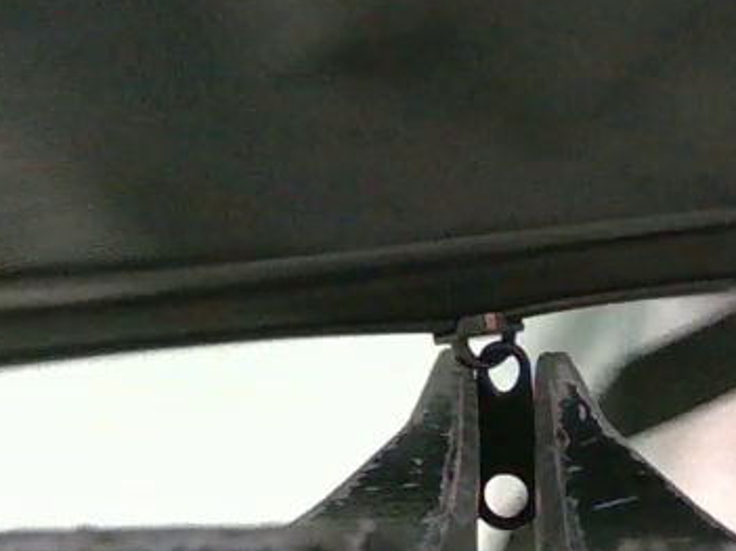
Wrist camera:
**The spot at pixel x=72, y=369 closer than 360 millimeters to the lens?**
yes

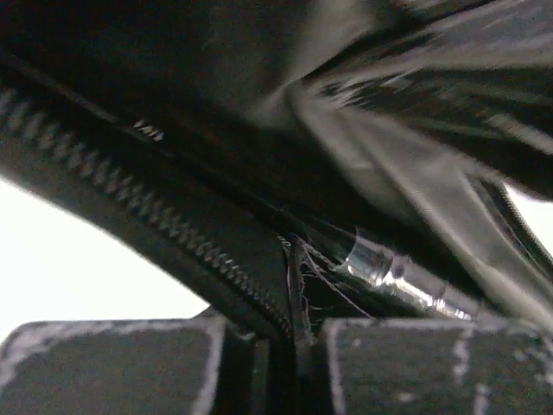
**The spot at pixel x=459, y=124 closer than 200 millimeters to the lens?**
yes

